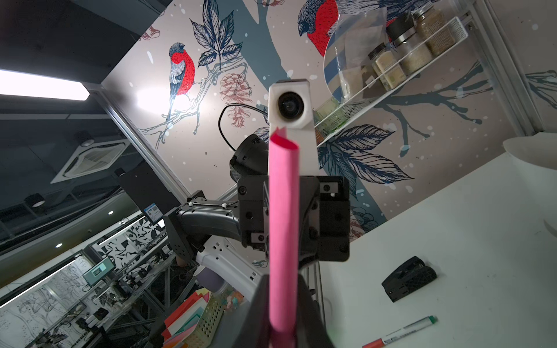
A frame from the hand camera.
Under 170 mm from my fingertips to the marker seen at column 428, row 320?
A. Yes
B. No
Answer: B.
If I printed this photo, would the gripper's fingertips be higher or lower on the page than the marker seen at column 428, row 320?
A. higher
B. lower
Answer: A.
